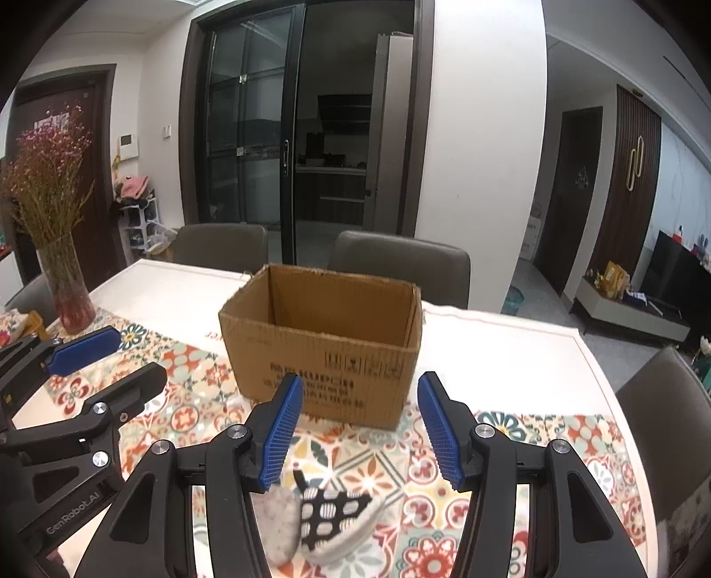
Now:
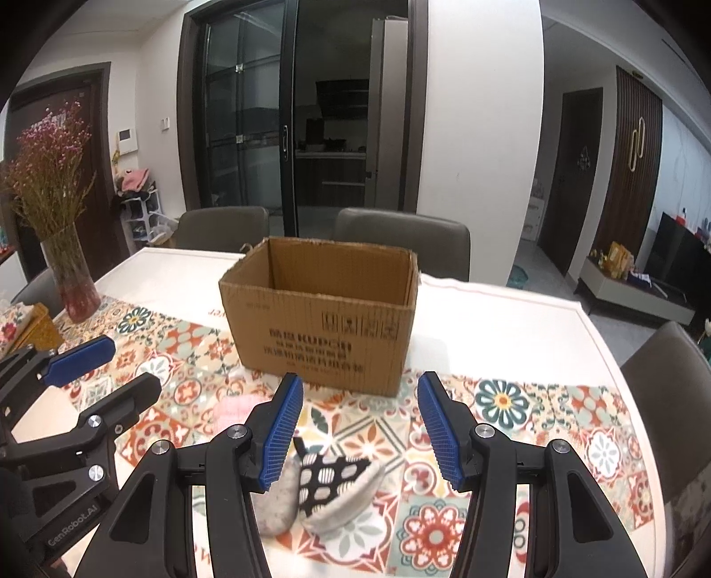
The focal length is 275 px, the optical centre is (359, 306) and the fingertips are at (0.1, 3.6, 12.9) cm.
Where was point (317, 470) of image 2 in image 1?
[319, 505]
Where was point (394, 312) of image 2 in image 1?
[399, 354]
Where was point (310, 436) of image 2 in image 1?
[310, 469]
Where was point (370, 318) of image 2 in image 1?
[374, 359]
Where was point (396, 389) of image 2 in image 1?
[396, 423]
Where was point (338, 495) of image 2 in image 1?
[340, 531]
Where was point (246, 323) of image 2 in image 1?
[246, 356]
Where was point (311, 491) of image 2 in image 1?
[313, 525]
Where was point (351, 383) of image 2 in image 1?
[351, 416]
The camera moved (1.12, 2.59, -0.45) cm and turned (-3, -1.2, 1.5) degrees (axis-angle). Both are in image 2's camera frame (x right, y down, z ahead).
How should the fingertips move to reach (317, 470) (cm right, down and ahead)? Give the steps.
Same point in image 1: (319, 505)
Lens distortion: too large to triangulate
Depth: about 24.1 cm
Right of the camera: about -4.3 cm
Down from the camera: about 16.7 cm
From the fingertips = (right, down, depth) - fingertips = (-4.3, 16.7, 24.1) - (0.1, 3.6, 12.9) = (-4.4, 13.1, 11.2) cm
Would closing now pinch that exact spot? no
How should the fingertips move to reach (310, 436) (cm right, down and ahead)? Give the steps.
Same point in image 1: (310, 469)
Lens distortion: too large to triangulate
Depth: about 30.3 cm
Right of the camera: about -6.0 cm
Down from the camera: about 15.8 cm
From the fingertips = (right, down, depth) - fingertips = (-6.0, 15.8, 30.3) - (0.1, 3.6, 12.9) = (-6.1, 12.2, 17.4) cm
Would closing now pinch that exact spot? no
